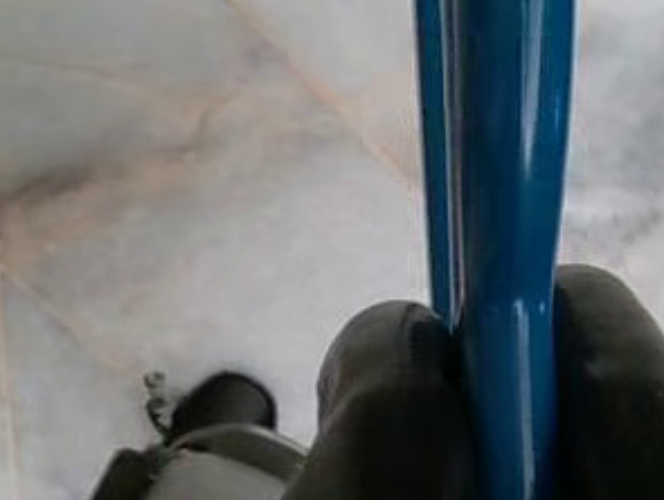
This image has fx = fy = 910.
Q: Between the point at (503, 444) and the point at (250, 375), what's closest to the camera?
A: Should be the point at (503, 444).
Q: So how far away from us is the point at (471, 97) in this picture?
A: Approximately 70mm.
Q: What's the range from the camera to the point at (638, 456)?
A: Its depth is about 63mm.
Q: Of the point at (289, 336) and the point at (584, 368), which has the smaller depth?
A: Should be the point at (584, 368).
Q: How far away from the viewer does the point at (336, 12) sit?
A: Roughly 631mm from the viewpoint.
